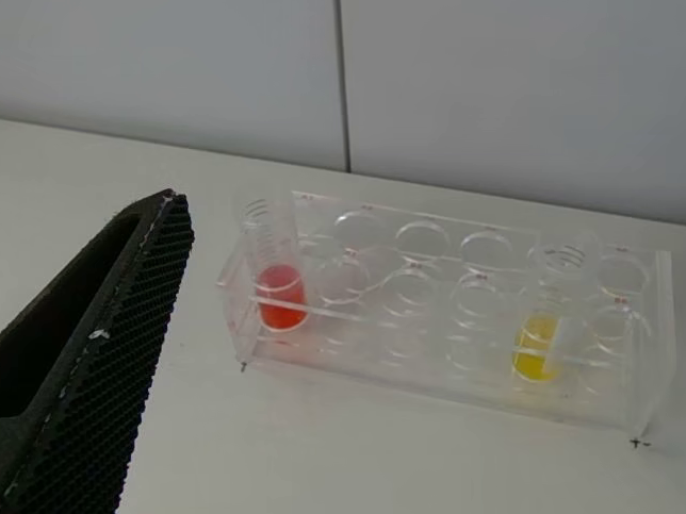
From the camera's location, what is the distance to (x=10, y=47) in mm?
544

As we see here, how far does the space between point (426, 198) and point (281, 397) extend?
7.23 inches

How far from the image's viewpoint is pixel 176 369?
16.71 inches

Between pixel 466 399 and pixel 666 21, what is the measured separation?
25.1 centimetres

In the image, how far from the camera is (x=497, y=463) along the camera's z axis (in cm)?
37.3

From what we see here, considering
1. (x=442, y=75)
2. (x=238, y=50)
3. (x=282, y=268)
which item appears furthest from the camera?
(x=238, y=50)

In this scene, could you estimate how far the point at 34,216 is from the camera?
516mm

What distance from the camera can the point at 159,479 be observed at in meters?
0.38

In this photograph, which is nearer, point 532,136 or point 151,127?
point 532,136

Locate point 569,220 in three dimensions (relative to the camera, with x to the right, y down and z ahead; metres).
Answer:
(0.163, -0.026, 0.485)

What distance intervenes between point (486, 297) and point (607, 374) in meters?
0.08

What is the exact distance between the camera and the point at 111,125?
1.897 feet

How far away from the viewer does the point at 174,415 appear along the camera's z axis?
40.4cm

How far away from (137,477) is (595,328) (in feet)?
0.86

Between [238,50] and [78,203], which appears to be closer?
[238,50]

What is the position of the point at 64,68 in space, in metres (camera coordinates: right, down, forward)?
(-0.213, -0.145, 0.545)

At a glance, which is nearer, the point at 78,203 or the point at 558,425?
the point at 558,425

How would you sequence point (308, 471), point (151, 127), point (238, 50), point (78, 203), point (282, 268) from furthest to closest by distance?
point (151, 127), point (78, 203), point (238, 50), point (282, 268), point (308, 471)

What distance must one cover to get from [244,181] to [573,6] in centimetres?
26.4

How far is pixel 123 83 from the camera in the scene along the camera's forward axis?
0.54m

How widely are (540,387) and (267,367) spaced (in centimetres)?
15.9

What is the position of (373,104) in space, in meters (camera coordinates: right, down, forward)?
(0.022, -0.109, 0.492)

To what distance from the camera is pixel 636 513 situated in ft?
1.15
